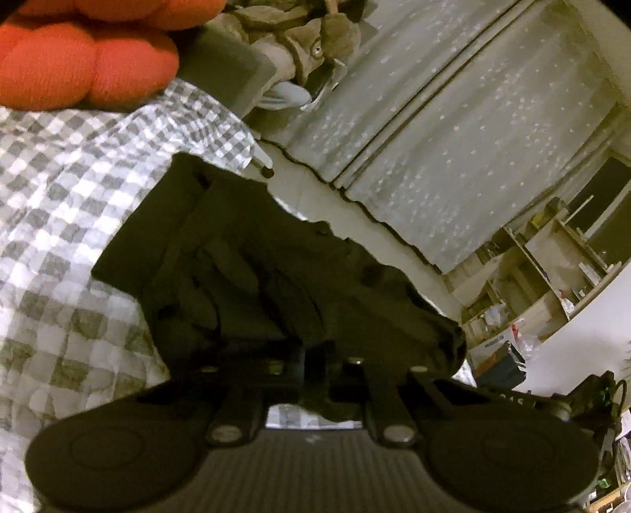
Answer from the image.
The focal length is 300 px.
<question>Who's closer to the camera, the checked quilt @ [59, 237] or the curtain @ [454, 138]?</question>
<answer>the checked quilt</answer>
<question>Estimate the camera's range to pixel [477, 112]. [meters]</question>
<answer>1.387 meters</answer>
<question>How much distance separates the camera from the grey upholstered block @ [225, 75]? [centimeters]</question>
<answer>39.8 centimeters</answer>
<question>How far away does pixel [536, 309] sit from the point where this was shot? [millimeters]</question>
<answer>1462 millimeters</answer>
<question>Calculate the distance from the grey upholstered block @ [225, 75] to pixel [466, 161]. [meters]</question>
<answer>1.701 meters</answer>
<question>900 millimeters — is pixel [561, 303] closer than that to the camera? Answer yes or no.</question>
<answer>no</answer>
